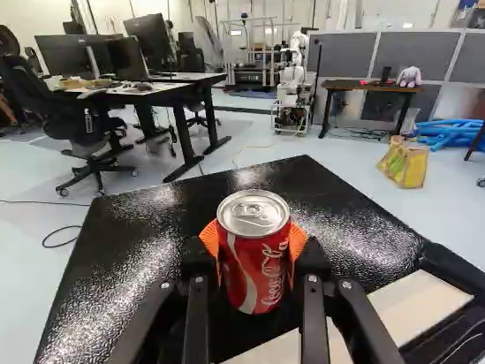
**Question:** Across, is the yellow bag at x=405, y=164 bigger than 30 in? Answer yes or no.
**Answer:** no

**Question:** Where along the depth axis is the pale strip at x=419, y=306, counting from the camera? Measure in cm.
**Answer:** approx. 21.7 cm

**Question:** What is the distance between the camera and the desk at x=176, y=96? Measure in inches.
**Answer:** approx. 59.9 in

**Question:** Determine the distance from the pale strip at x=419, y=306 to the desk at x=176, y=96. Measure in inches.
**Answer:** approx. 67.4 in

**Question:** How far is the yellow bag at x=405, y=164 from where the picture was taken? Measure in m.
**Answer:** approx. 1.771 m

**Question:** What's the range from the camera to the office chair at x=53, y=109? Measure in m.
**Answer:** approx. 1.444 m

